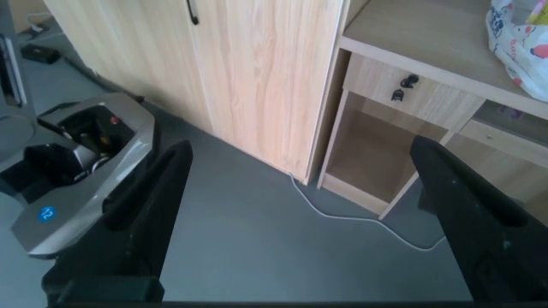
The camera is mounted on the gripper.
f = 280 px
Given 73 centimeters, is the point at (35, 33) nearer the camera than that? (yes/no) No.
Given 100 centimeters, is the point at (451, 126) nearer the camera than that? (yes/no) Yes.
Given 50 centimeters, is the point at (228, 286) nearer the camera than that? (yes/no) No.
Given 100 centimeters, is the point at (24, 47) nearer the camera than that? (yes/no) No.
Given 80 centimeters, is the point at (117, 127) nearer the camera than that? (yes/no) No.
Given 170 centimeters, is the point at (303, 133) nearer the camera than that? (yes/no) Yes.
